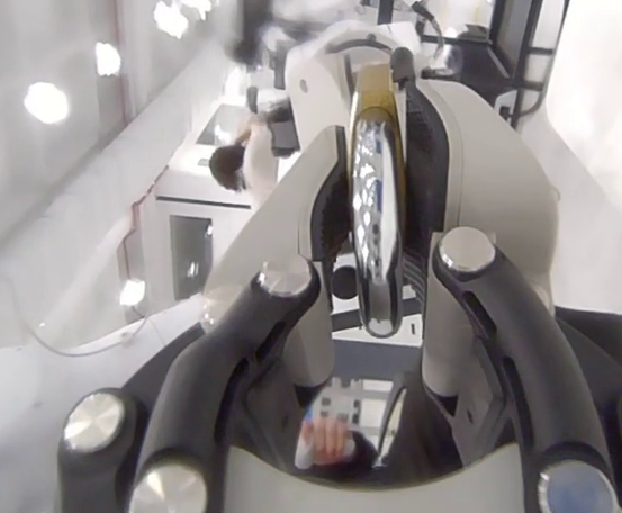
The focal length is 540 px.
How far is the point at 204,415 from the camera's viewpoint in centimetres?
7.5

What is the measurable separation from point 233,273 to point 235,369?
0.02 metres

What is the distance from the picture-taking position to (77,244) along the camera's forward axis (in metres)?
4.90

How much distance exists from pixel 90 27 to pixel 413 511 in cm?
550.5

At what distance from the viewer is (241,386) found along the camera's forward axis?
0.08m

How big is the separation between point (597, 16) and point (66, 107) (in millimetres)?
5151

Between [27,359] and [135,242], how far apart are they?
5213 mm

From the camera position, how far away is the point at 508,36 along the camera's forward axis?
142.2 centimetres

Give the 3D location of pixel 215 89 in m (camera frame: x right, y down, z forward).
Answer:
(-1.024, -1.729, 5.651)

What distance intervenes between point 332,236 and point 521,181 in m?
0.04

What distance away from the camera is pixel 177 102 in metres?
5.55

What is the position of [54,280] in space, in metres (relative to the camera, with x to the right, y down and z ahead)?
(-2.044, 0.174, 4.745)

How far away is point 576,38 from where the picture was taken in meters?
0.41

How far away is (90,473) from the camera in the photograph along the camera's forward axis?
3.06 inches

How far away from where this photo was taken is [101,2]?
15.727ft

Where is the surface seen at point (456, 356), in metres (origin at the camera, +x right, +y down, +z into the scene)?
(0.024, 0.017, 0.094)

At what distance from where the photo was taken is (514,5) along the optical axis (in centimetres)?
137.4
